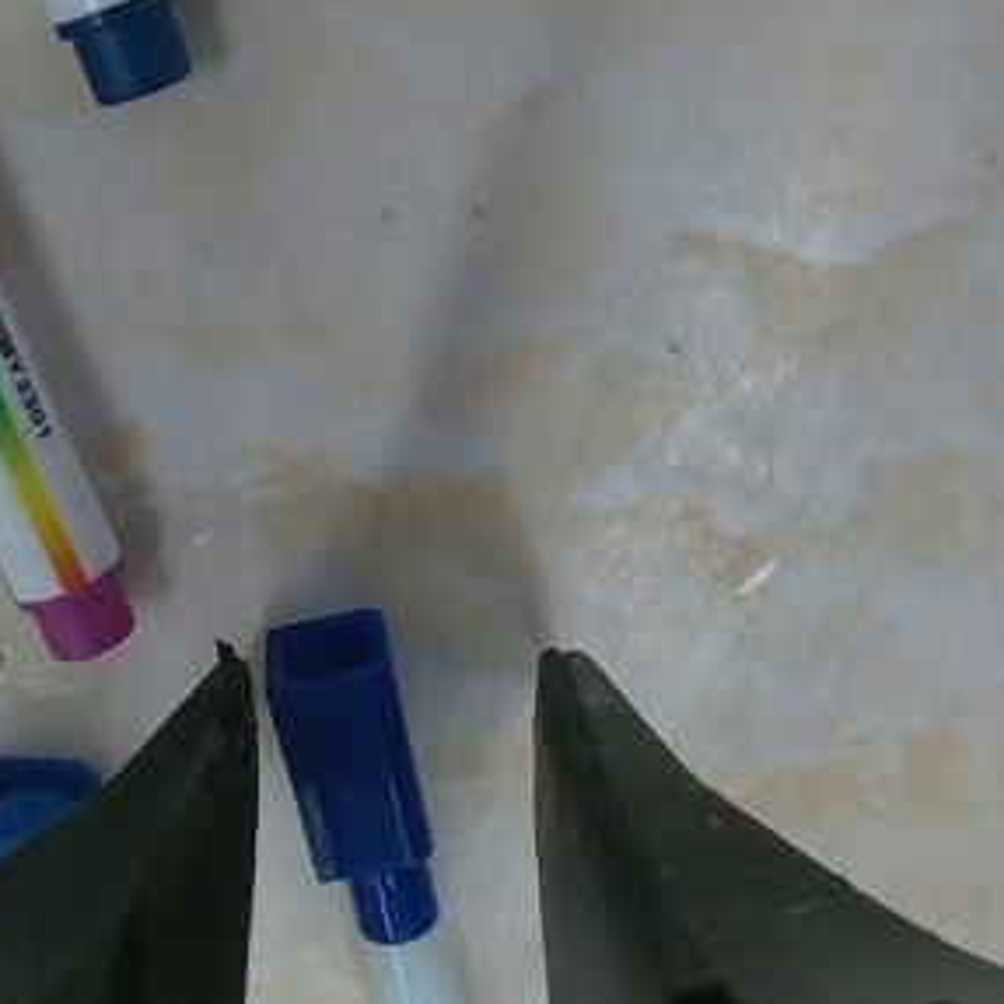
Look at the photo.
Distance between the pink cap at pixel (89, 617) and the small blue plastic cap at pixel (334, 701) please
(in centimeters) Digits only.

2.4

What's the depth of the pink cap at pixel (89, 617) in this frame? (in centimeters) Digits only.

14.0

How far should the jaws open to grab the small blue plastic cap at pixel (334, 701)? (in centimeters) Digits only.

1.2

